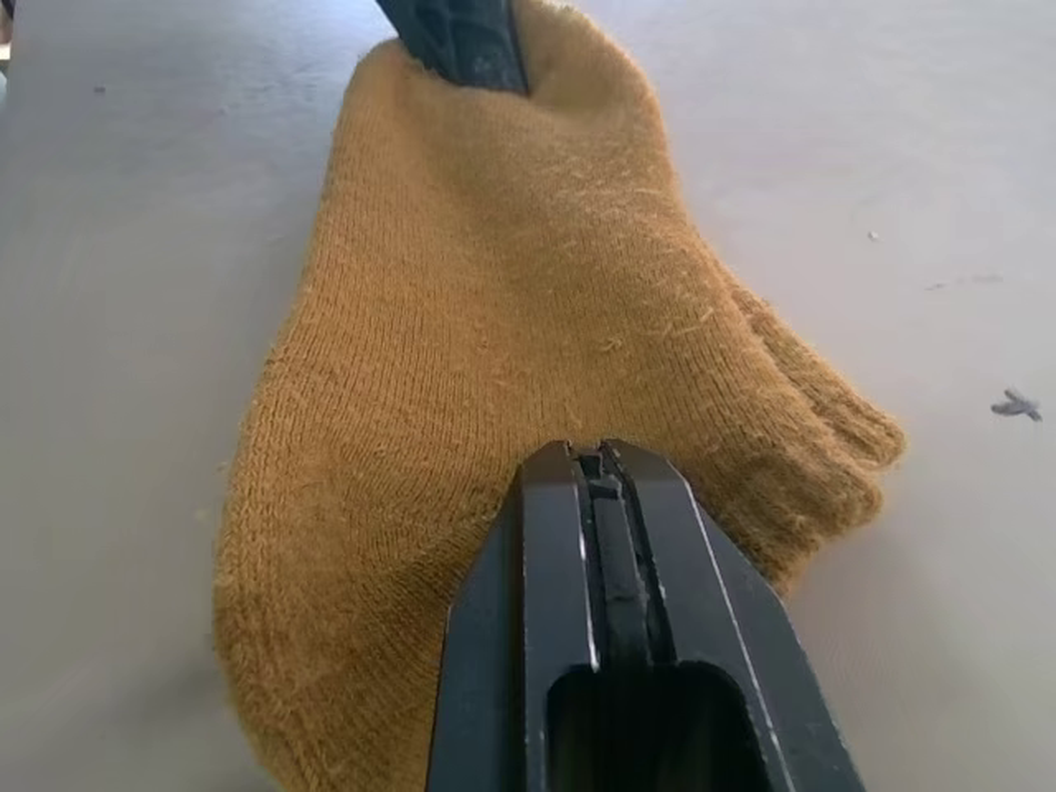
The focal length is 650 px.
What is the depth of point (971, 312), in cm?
13.7
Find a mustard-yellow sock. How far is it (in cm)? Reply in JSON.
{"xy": [515, 289], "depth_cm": 12.2}
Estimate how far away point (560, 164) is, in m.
0.14
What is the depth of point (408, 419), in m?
0.10
